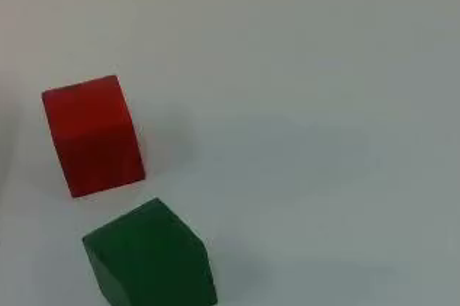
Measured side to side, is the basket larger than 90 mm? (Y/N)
I can't tell, because I don't see any basket.
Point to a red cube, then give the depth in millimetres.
(93, 134), 536 mm
